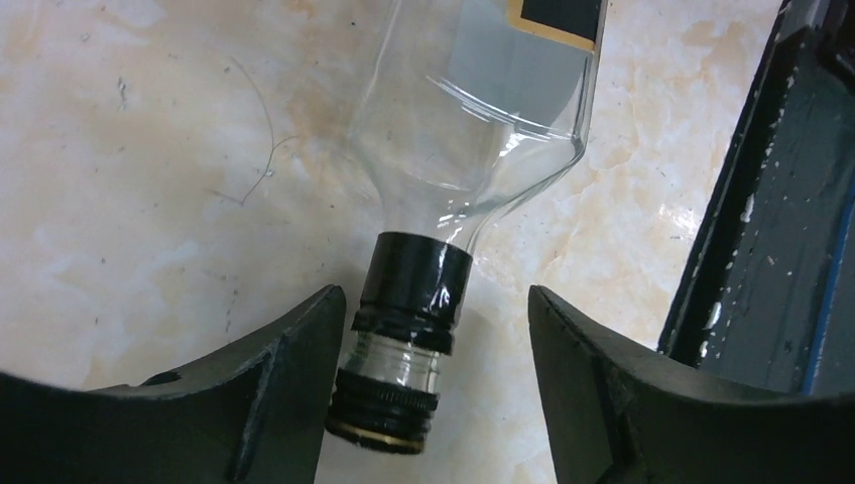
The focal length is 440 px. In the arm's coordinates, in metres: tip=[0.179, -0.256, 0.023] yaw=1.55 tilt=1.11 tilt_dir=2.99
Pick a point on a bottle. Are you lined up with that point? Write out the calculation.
Bottle: pixel (467, 135)
Spot straight below the gripper: (434, 298)
Error right in the picture ≈ -0.002 m
Error up in the picture ≈ 0.041 m
Picture right, in the arm's axes = (cos(yaw), sin(yaw)) = (cos(1.55), sin(1.55)) = (0.021, 1.000)
Picture up, in the arm's axes = (-sin(yaw), cos(yaw)) = (-1.000, 0.021)
Move = error right × picture right + error up × picture up = -0.002 × (0.021, 1.000) + 0.041 × (-1.000, 0.021) = (-0.041, -0.001) m
Goal = tip + move = (0.179, -0.256) + (-0.041, -0.001) = (0.138, -0.257) m
Distance to move = √((-0.041)² + (-0.001)²) = 0.041 m
Lined up (within 0.02 m)? 0.041 ≥ 0.02, so no
